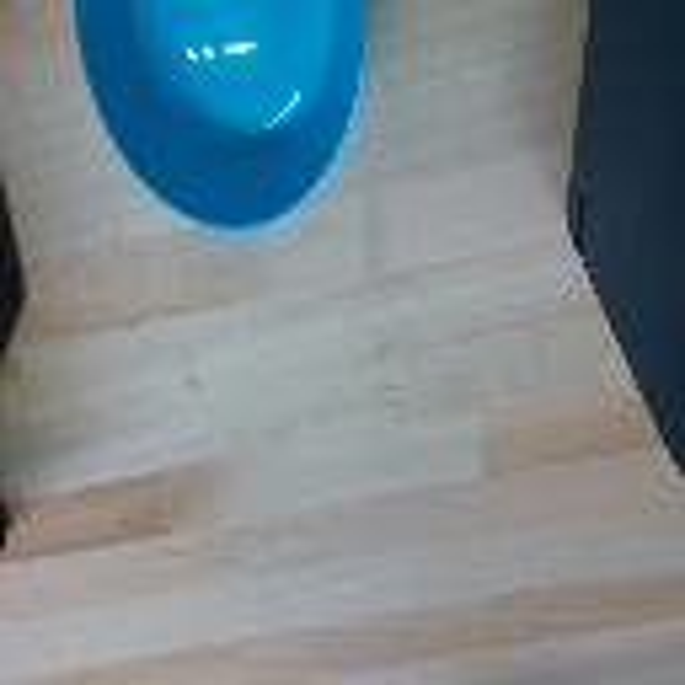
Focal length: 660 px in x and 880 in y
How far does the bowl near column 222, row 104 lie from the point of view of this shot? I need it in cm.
Around 32.8 cm
